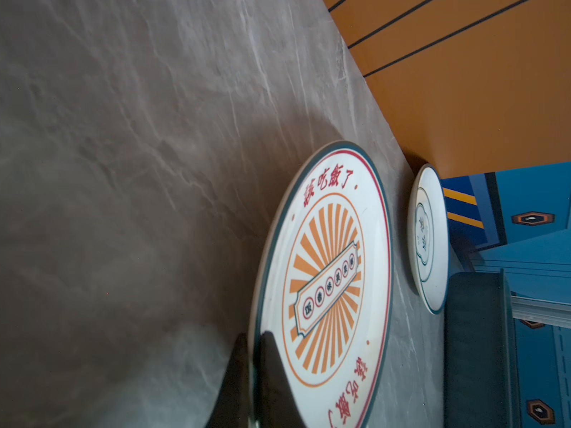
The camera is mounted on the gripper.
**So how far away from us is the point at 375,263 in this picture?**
212 millimetres

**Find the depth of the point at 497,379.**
373 millimetres

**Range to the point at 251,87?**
130 millimetres

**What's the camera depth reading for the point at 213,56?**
112 millimetres

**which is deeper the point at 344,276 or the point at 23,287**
the point at 344,276

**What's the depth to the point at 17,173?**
59 millimetres

